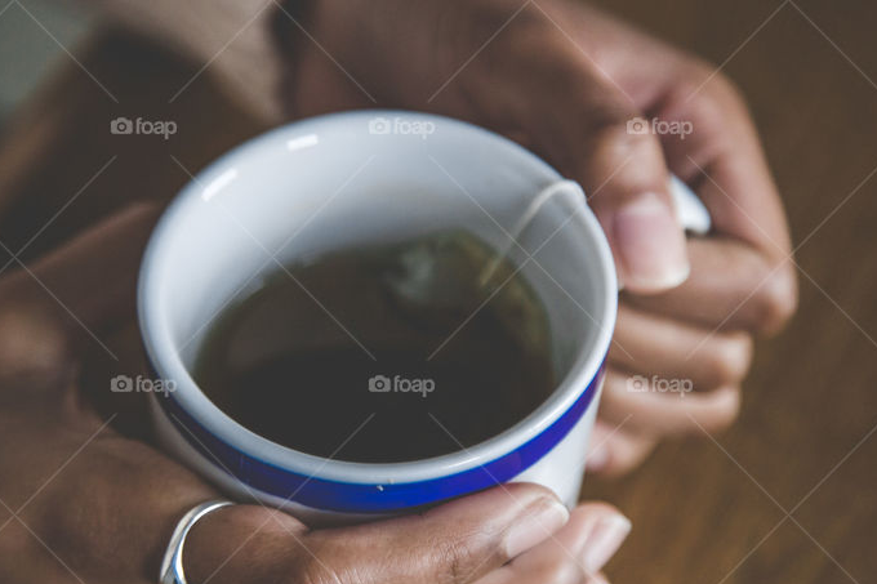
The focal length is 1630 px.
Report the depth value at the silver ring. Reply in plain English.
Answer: The distance between the lens and the silver ring is 0.300 metres.
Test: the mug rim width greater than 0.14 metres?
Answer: no
